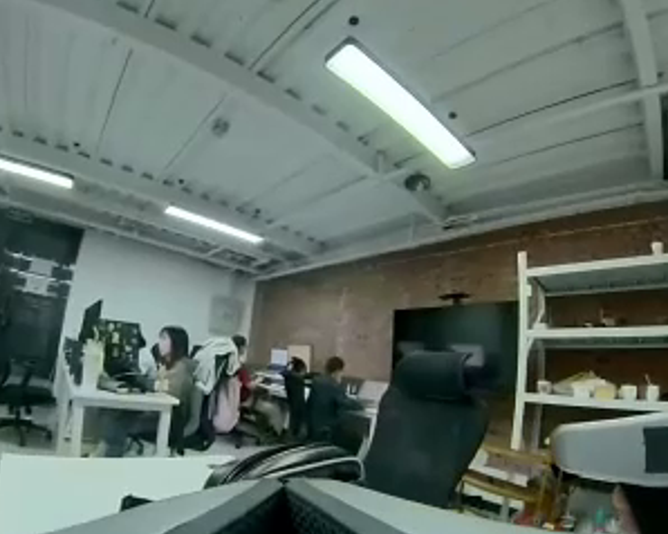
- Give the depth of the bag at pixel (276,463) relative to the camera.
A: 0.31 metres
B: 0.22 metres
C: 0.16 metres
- A
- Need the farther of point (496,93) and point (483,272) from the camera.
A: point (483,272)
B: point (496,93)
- A
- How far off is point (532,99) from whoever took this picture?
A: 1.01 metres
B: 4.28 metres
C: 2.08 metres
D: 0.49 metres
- C
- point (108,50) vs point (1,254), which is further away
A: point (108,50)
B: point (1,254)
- B
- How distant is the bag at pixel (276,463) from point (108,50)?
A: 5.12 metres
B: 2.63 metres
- B
